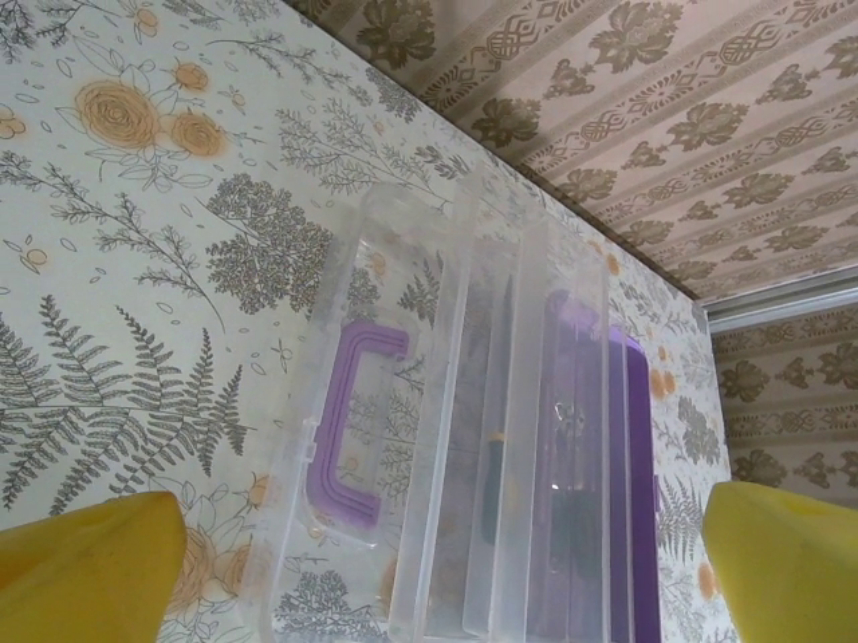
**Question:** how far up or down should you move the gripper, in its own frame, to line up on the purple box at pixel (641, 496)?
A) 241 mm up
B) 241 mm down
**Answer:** B

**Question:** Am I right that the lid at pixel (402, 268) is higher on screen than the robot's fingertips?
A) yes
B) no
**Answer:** A

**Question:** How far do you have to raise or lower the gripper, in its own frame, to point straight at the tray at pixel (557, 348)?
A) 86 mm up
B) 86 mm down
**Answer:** B

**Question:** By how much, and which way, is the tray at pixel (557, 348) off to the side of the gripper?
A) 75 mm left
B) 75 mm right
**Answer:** B

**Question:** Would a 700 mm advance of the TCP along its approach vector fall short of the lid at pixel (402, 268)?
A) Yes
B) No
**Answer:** B

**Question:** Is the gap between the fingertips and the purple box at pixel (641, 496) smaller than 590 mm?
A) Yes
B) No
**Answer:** A

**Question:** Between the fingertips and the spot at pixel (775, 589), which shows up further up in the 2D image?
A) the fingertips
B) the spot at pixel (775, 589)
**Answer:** A

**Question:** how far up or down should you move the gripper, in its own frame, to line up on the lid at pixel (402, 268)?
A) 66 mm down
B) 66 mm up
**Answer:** A

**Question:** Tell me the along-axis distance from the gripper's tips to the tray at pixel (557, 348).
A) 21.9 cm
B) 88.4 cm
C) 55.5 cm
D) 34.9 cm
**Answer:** A

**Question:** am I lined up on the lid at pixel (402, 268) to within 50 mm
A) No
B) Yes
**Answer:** A

